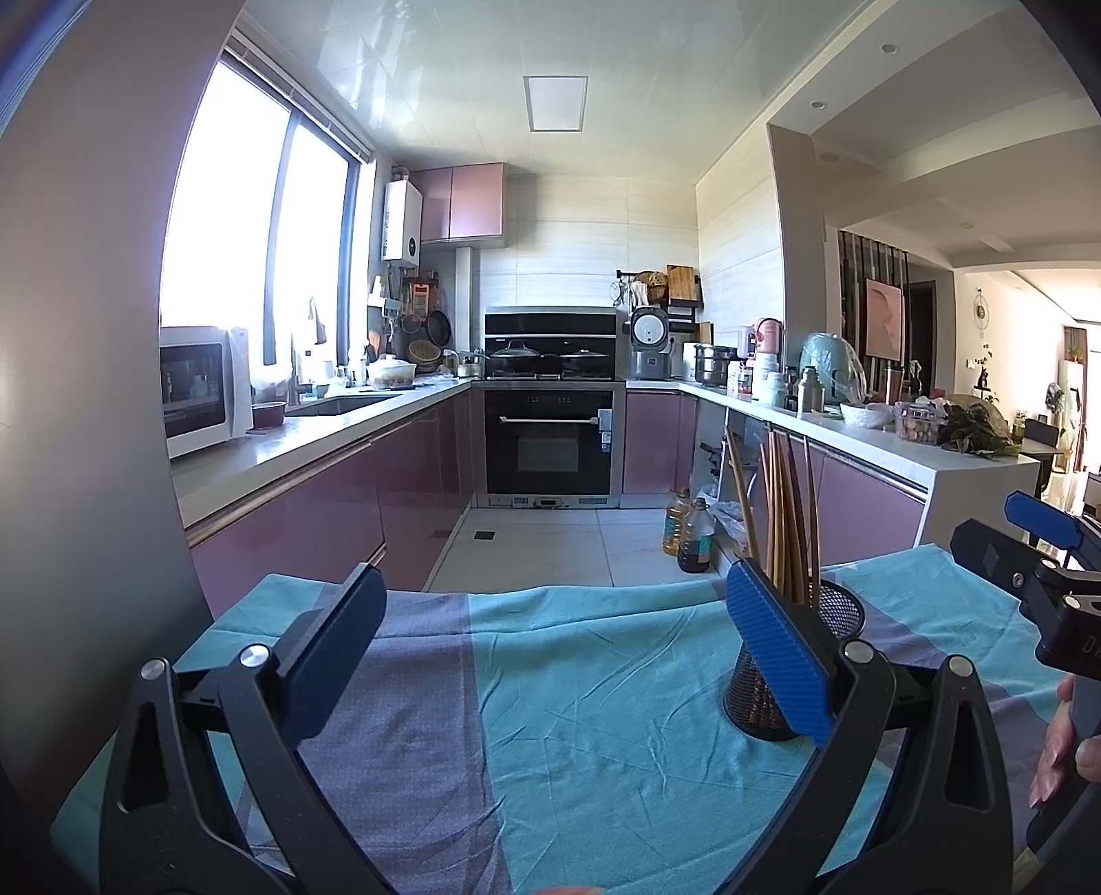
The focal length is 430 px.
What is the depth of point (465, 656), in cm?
31.0
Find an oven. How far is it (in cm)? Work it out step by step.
Location: (552, 449)
Endpoints: (482, 444), (622, 444)
Size in the image = 622 - 482 = 140 px
Physical size: about 82.1 cm
Distance from the camera = focal length * physical size / size in the image = 430 * 82.1 / 140 = 252.2 cm
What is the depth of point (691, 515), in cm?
180.8
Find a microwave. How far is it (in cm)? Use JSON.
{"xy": [204, 361], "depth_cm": 60.7}
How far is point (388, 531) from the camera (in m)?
1.20
